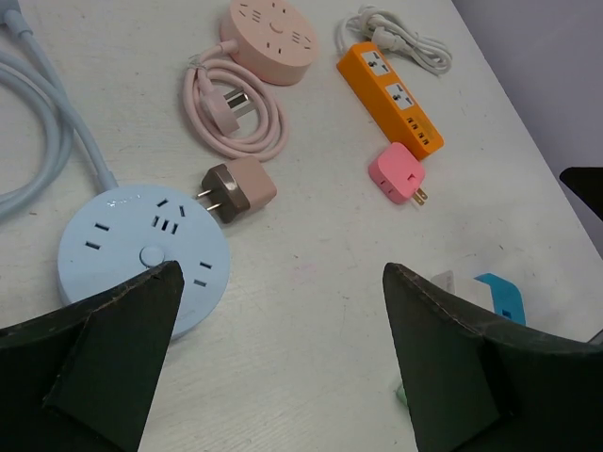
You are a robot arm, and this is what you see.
How would the fingertips need to move, in cm along the camera axes x right, y down, z forward, to reach the plug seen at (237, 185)? Give x, y, z. Answer: (-3.7, -5.0, 13.1)
